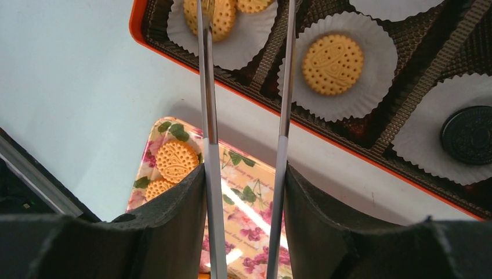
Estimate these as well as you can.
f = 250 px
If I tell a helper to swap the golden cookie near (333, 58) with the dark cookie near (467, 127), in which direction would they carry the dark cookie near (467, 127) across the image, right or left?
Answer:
Left.
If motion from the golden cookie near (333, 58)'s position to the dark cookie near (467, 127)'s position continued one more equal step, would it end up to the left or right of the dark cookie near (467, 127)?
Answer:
Right.
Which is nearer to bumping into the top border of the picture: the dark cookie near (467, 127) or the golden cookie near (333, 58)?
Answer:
The golden cookie.
